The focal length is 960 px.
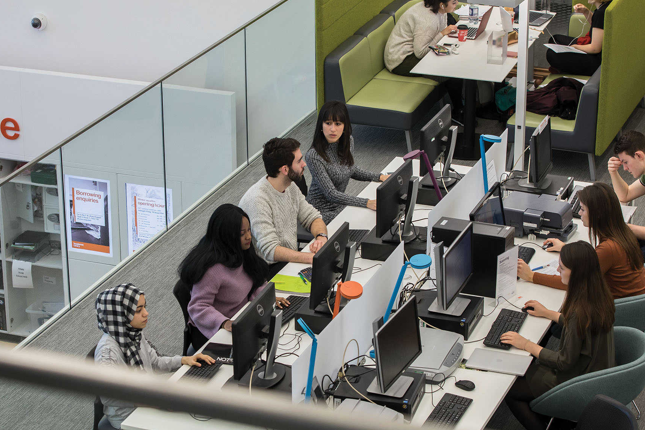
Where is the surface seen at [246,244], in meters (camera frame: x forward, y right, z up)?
(4.44, -0.35, -0.14)

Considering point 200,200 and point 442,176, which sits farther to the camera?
point 200,200

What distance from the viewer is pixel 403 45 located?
7593 mm

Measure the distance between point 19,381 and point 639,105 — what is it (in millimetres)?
8128

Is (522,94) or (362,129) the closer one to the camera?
(522,94)

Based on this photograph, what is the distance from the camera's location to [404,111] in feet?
23.2

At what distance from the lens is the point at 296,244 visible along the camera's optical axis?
5144 millimetres

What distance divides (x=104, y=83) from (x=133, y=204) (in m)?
5.08

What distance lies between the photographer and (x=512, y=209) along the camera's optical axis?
201 inches

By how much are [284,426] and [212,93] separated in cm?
640

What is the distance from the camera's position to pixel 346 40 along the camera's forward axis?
767cm

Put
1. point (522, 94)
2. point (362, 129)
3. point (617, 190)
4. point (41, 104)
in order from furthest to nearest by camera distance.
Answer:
point (41, 104), point (362, 129), point (522, 94), point (617, 190)

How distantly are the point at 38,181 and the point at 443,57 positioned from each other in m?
3.21

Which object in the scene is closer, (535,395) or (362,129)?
(535,395)

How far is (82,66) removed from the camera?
1098 cm

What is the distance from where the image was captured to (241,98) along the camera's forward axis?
7.00 metres

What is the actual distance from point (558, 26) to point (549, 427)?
19.0ft

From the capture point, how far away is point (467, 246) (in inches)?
172

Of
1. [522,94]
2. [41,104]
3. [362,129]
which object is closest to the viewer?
[522,94]

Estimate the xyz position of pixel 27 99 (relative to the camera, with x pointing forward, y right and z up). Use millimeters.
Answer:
(10822, -3341, 1303)

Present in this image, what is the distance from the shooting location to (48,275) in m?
5.44

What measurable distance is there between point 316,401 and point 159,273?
252 centimetres

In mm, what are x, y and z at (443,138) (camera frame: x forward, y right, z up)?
(5567, 692, 440)
